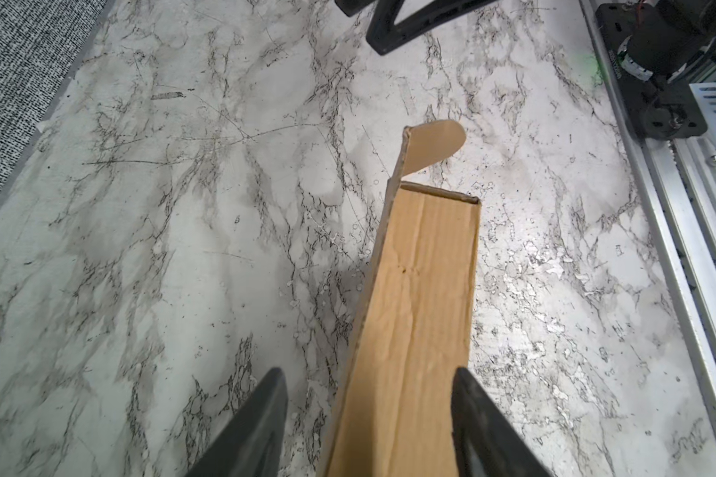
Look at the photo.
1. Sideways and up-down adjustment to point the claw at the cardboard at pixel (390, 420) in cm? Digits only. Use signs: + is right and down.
(+1.1, +3.6)
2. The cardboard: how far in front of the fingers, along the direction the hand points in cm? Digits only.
1.0
